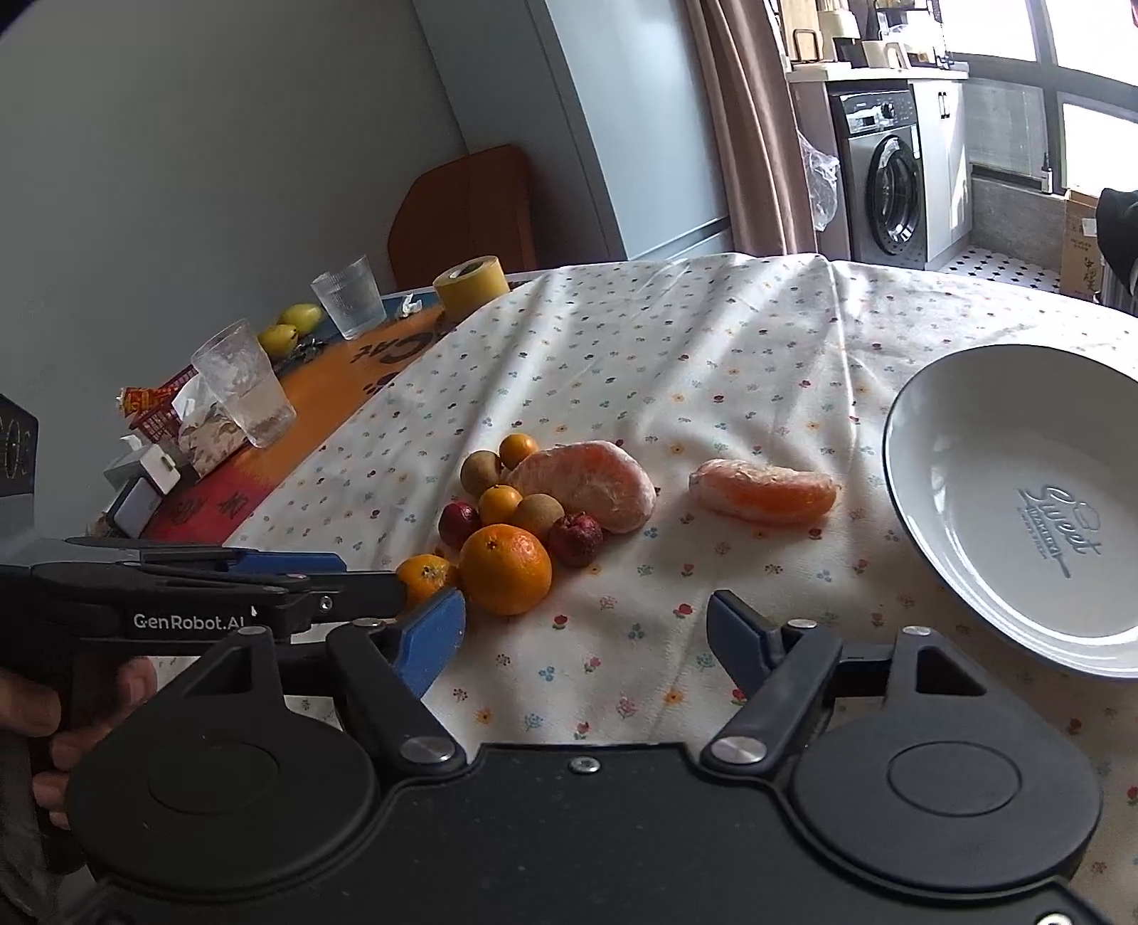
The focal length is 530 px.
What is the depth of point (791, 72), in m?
1.108
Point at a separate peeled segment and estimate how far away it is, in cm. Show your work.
Position in the image: (765, 492)
Endpoints: (757, 523), (767, 465)
Size in pixels = √((767 − 757)² + (523 − 465)²) = 59 px
Physical size ≈ 2.8 cm
Depth = focal length × physical size ÷ size in pixels = 530 × 2.8 ÷ 59 = 25.2 cm
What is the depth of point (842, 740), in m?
0.054
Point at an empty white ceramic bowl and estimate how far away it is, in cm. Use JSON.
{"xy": [996, 427], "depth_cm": 22.2}
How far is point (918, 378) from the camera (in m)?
0.229
